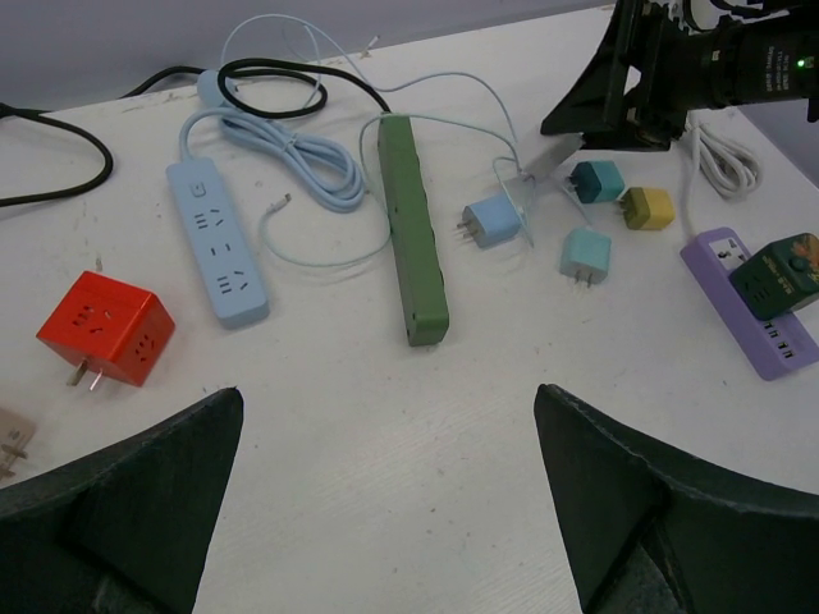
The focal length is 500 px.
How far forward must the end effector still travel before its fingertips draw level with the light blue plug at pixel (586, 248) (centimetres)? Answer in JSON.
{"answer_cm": 28.5}

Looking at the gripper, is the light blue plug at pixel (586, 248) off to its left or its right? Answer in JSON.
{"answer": "right"}

